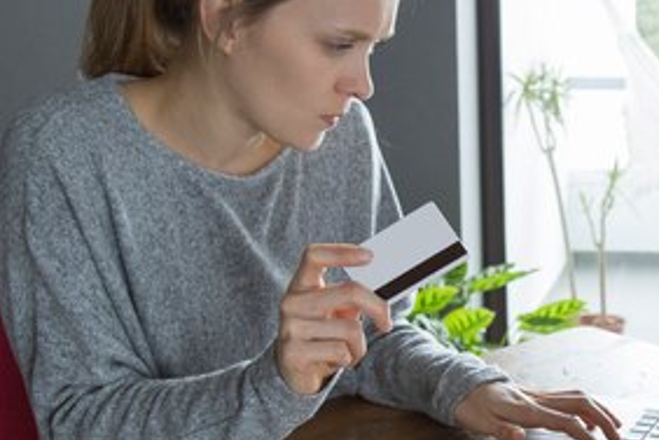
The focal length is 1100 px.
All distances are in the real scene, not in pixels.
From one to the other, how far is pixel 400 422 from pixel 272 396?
24cm

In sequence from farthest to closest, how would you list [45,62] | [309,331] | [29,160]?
[45,62] → [29,160] → [309,331]

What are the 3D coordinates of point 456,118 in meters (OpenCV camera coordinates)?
(0.30, -0.24, 2.61)

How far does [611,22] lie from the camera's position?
257cm

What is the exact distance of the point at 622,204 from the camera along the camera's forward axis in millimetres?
2634

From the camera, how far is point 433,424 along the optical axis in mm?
1217

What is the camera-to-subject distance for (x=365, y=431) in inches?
47.7

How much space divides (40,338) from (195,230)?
23 cm

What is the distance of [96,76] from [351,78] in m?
0.37

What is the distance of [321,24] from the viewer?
1.21m

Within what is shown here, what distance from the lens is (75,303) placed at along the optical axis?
119cm

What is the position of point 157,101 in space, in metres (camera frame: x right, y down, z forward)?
(-0.20, -0.14, 1.36)

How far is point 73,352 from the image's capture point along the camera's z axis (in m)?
1.18

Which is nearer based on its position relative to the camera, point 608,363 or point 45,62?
point 608,363

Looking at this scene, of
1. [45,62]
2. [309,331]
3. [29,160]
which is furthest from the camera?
[45,62]

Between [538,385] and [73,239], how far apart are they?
0.56m

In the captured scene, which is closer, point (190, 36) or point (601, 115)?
point (190, 36)

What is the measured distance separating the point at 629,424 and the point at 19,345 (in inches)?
25.7

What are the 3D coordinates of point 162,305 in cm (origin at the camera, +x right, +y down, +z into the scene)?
(-19, 10, 131)

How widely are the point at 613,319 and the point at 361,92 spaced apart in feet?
5.09

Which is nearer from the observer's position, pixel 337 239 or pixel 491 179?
pixel 337 239

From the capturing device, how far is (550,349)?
1.46 m

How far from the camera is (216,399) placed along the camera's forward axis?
1.07 metres
